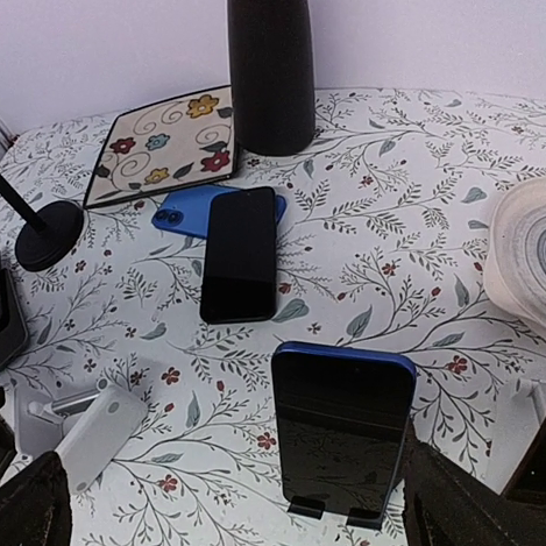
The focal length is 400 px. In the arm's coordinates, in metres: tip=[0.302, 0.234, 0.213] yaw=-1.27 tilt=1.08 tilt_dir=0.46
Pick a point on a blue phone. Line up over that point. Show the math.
Blue phone: at (344, 399)
Spot straight below the gripper: (311, 496)
Offset right in the image: about 0.029 m
Offset up in the image: about 0.042 m
Image right, in the arm's axes = (cos(yaw), sin(yaw)) = (cos(-1.27), sin(-1.27)) = (0.296, -0.955)
Image up, in the arm's axes = (-sin(yaw), cos(yaw)) = (0.955, 0.296)
Move = offset right * image right + offset up * image up = 0.029 * (0.296, -0.955) + 0.042 * (0.955, 0.296) = (0.049, -0.015) m
Goal = tip + move = (0.302, 0.234) + (0.049, -0.015) = (0.351, 0.219) m
Distance to move = sqrt(0.049^2 + (-0.015)^2) = 0.051 m
Lined up before moving (within 0.02 m)? 0.051 >= 0.02, so no
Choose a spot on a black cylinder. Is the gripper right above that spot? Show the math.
Black cylinder: at (271, 68)
Spot straight below the gripper: (311, 496)
Offset right in the image: about 0.022 m (measured parallel to the ground, though from here the point appears left of the landing spot)
Offset up in the image: about 0.357 m
Image right, in the arm's axes = (cos(yaw), sin(yaw)) = (cos(-1.27), sin(-1.27)) = (0.296, -0.955)
Image up, in the arm's axes = (-sin(yaw), cos(yaw)) = (0.955, 0.296)
Move = offset right * image right + offset up * image up = 0.022 * (0.296, -0.955) + 0.357 * (0.955, 0.296) = (0.347, 0.085) m
Goal = tip + move = (0.302, 0.234) + (0.347, 0.085) = (0.649, 0.319) m
Distance to move = sqrt(0.347^2 + 0.085^2) = 0.357 m
Lined up (within 0.02 m)? 0.357 >= 0.02, so no
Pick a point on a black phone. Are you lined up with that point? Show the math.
Black phone: at (238, 289)
Spot straight below the gripper: (311, 496)
Offset right in the image: about -0.051 m
Offset up in the image: about 0.186 m
Image right, in the arm's axes = (cos(yaw), sin(yaw)) = (cos(-1.27), sin(-1.27)) = (0.296, -0.955)
Image up, in the arm's axes = (-sin(yaw), cos(yaw)) = (0.955, 0.296)
Move = offset right * image right + offset up * image up = -0.051 * (0.296, -0.955) + 0.186 * (0.955, 0.296) = (0.163, 0.104) m
Goal = tip + move = (0.302, 0.234) + (0.163, 0.104) = (0.465, 0.338) m
Distance to move = sqrt(0.163^2 + 0.104^2) = 0.193 m
Lined up (within 0.02 m)? 0.193 >= 0.02, so no
